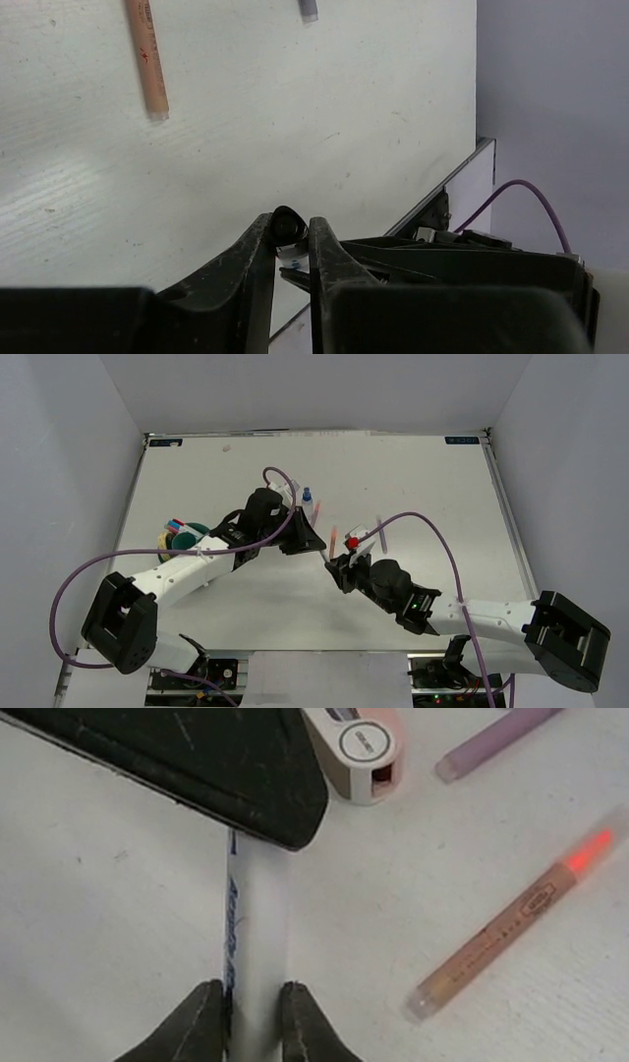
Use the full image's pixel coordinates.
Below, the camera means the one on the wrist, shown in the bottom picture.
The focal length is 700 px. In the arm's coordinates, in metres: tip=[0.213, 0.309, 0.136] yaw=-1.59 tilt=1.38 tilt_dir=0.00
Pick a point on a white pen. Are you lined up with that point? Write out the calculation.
White pen: pixel (238, 914)
Spot straight below the gripper: (251, 1001)
Gap right in the image ≈ 0.001 m
Gap up in the image ≈ 0.012 m
Image right, in the arm's axes = (cos(yaw), sin(yaw)) = (cos(-1.59), sin(-1.59)) = (-0.019, -1.000)
Image up, in the arm's axes = (-sin(yaw), cos(yaw)) = (1.000, -0.019)
Move = gap right × image right + gap up × image up = 0.001 × (-0.019, -1.000) + 0.012 × (1.000, -0.019) = (0.012, -0.001) m
Goal = tip + move = (0.213, 0.309) + (0.012, -0.001) = (0.225, 0.308) m
Distance to move = √(0.012² + (-0.001)²) = 0.012 m
Lined up (within 0.02 m)? 0.012 < 0.02, so yes
